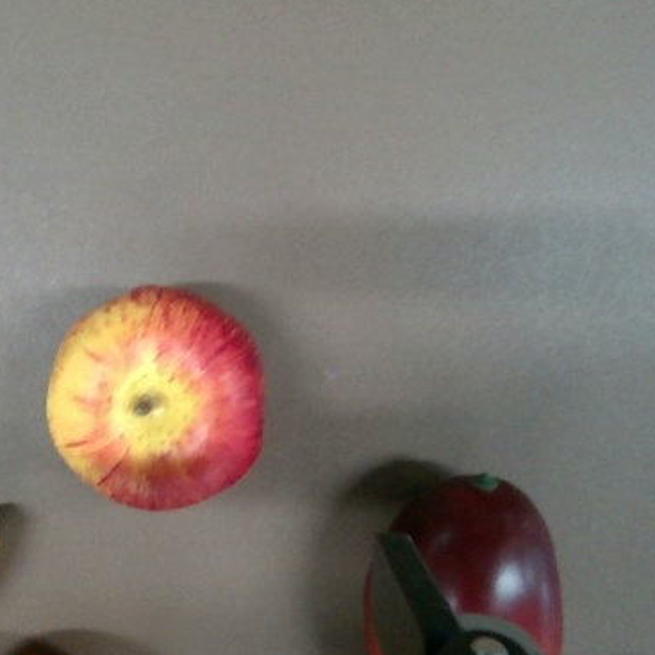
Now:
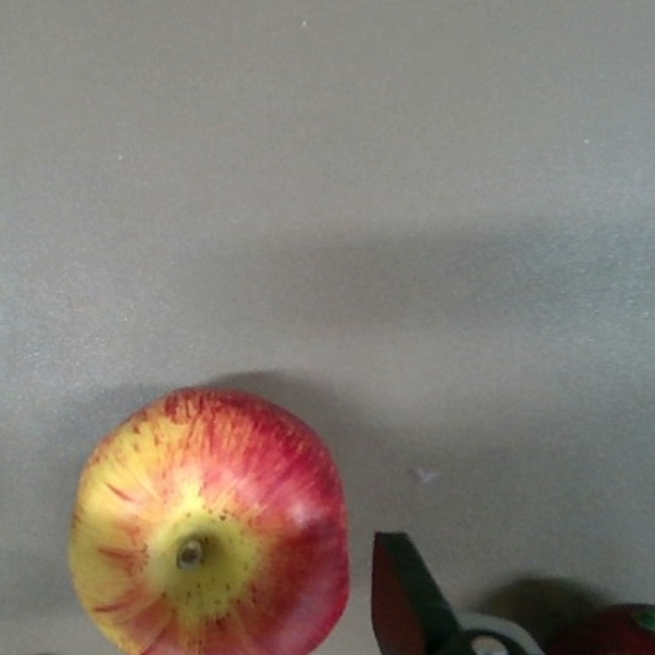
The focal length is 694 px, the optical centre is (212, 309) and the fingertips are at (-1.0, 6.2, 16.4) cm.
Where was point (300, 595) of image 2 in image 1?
[225, 439]
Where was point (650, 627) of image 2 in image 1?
[480, 486]
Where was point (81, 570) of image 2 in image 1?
[57, 414]
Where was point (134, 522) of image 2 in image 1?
[103, 378]
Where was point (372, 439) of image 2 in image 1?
[290, 343]
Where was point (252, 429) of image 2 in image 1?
[198, 314]
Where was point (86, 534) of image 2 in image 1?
[64, 386]
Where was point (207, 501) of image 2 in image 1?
[160, 366]
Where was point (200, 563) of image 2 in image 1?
[151, 413]
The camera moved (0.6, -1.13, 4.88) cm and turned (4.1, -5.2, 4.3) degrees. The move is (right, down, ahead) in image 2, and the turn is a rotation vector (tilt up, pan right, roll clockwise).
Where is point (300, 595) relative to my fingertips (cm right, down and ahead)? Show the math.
In image 1: (225, 439)
Lens distortion: small
Without the rotation = (225, 439) rotated by (-4.1, 5.2, -4.3) degrees = (301, 488)
Shift in y = 488 - 595 = -107 px
Pixels from centre = 488 - 309 = 179 px
Depth = (focal length * move down - pixels from centre * move ahead) / shift = (694 * (-1.13) - 179 * 4.88) / (-107) = (-784.22 - 873.52) / (-107) = -1657.74 / (-107) = 15.5 cm
Right of the camera = (x - centre x) * depth / focal length = (300 - 212) * 15.5 / 694 = 2.0 cm
Down from the camera = (y - centre y) * depth / focal length = (595 - 309) * 15.5 / 694 = 6.4 cm
Offset = (right, down, depth) - fingertips = (2.0, 6.4, 15.5) - (-1.0, 6.2, 16.4) = (3.0, 0.2, -0.9) cm
Between the fingers? maybe
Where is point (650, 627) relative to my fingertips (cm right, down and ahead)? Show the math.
In image 1: (480, 486)
Lens distortion: small
Without the rotation = (480, 486) rotated by (-4.1, 5.2, -4.3) degrees = (577, 524)
Shift in y = 524 - 627 = -103 px
Pixels from centre = 524 - 309 = 215 px
Depth = (focal length * move down - pixels from centre * move ahead) / shift = (694 * (-1.13) - 215 * 4.88) / (-103) = (-784.22 - 1049.2) / (-103) = -1833.42 / (-103) = 17.8 cm
Right of the camera: about 11.4 cm
Down from the camera: about 8.3 cm
Offset = (right, down, depth) - fingertips = (11.4, 8.3, 17.8) - (-1.0, 6.2, 16.4) = (12.4, 2.1, 1.4) cm
Between the fingers? no
